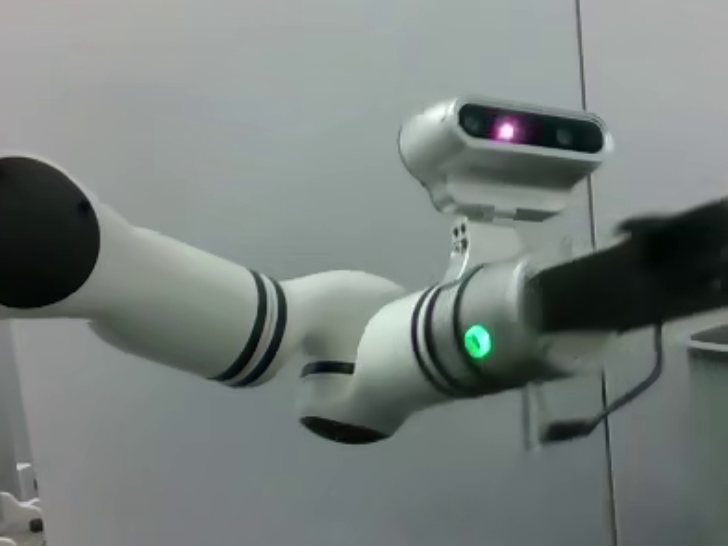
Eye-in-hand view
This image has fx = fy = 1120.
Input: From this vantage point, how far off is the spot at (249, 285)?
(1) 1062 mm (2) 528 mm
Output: (2)
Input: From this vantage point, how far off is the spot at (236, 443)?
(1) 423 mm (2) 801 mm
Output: (2)
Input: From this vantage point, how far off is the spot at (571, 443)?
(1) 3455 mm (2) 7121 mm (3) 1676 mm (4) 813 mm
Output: (4)
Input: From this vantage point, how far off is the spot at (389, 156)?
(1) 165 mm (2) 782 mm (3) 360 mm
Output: (2)
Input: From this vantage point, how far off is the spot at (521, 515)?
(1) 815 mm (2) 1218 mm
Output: (1)
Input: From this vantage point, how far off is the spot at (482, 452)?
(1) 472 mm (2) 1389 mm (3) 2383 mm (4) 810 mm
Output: (4)
